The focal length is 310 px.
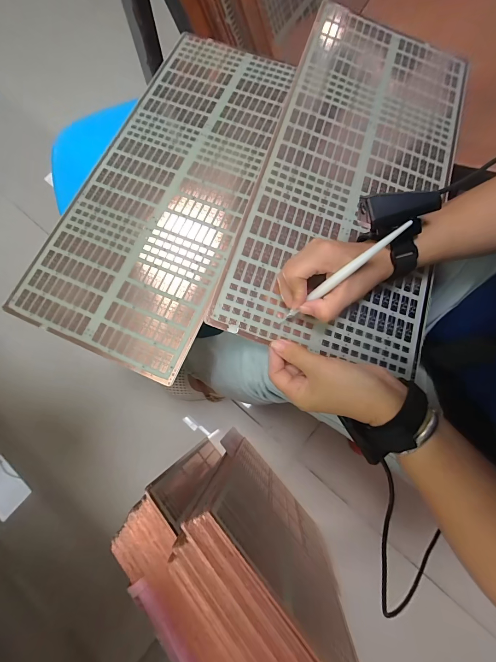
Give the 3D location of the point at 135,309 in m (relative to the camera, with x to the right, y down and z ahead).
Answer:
(-0.141, -0.028, 0.380)

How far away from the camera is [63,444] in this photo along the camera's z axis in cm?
87.7

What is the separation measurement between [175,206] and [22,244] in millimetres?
803

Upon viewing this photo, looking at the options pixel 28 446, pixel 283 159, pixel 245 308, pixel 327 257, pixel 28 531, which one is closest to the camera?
pixel 327 257

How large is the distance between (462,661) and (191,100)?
158.8 cm

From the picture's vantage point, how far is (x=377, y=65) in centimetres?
42.7

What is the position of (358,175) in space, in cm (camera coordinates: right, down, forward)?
(14.3, -20.3, 38.8)

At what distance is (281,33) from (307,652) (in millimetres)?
897

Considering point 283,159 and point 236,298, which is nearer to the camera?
point 236,298

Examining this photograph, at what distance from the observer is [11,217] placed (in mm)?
950

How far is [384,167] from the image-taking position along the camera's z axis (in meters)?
0.395

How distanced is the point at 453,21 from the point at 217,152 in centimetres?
77.2

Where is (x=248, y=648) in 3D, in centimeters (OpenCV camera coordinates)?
(0.0, 29.4, 30.1)

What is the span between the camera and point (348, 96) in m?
0.409

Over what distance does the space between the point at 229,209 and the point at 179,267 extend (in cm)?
10.7

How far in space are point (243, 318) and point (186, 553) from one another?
9.71 inches

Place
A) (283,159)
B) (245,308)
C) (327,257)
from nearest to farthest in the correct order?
1. (327,257)
2. (245,308)
3. (283,159)

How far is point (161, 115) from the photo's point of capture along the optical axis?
446mm

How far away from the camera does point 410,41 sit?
0.446 meters

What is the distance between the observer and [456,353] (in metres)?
0.404

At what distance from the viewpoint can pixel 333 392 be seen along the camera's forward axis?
0.289 meters

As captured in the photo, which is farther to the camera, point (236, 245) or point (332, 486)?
point (332, 486)

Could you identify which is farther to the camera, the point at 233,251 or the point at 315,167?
the point at 315,167
